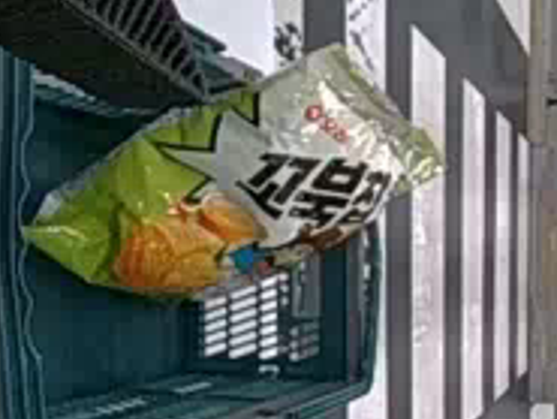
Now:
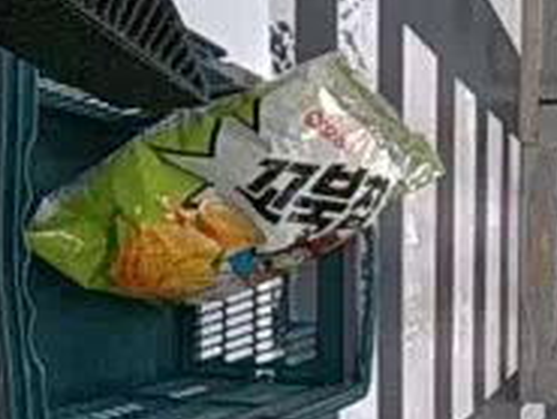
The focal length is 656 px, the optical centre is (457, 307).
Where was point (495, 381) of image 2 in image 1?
[504, 381]
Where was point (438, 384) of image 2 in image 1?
[447, 384]
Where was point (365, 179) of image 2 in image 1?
[367, 173]
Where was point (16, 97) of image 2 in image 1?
[12, 97]
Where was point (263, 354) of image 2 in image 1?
[267, 350]
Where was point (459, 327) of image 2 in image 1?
[468, 327]
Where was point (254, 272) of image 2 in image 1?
[257, 268]
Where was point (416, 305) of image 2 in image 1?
[425, 305]
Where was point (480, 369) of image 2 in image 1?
[489, 369]
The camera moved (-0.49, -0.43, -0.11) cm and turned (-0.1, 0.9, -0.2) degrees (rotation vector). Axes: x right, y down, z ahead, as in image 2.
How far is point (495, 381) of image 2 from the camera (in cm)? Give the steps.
Match in image 1: (504, 381)
Lens distortion: small
Without the rotation = (504, 381) rotated by (0.1, -0.9, 0.2) degrees = (493, 380)
Parallax in x = 493 - 495 = -2 px, too small to triangulate
Estimated depth ≈ 552.0 cm
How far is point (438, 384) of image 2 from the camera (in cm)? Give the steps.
Match in image 1: (447, 384)
Lens distortion: small
Without the rotation = (447, 384) rotated by (0.1, -0.9, 0.2) degrees = (436, 383)
Parallax in x = 436 - 438 = -2 px, too small to triangulate
Estimated depth ≈ 387.3 cm
